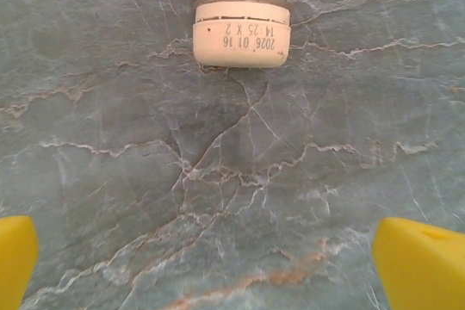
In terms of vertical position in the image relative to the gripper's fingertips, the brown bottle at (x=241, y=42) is further up.
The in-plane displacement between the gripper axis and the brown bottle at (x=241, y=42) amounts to 1.1 centimetres to the right and 4.5 centimetres up.
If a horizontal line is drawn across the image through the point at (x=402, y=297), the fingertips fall above it.
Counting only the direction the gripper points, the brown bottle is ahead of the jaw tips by 3.3 centimetres.
